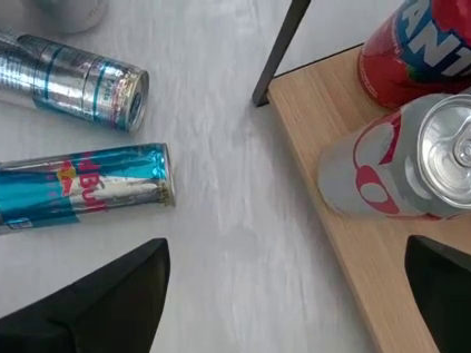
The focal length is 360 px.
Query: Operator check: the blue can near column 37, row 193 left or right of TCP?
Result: I'm going with left.
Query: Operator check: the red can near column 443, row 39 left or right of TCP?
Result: I'm going with right.
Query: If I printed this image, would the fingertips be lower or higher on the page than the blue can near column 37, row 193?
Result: The fingertips are lower in the image.
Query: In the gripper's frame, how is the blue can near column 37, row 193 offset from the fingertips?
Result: In the end effector's frame, the offset from the fingertips to the blue can near column 37, row 193 is 159 millimetres left, 27 millimetres down and 138 millimetres forward.
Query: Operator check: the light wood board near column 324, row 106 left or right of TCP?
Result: I'm going with right.
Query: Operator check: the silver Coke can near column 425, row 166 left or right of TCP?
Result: I'm going with right.
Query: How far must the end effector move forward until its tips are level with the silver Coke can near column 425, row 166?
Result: The silver Coke can near column 425, row 166: 63 millimetres.
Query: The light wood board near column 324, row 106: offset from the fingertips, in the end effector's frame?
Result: It's 47 millimetres right, 25 millimetres up and 198 millimetres forward in the gripper's frame.
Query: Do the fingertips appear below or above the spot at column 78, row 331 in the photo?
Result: In the photo, the fingertips are above the spot at column 78, row 331.
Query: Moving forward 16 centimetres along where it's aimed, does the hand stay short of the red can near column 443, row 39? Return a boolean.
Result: False
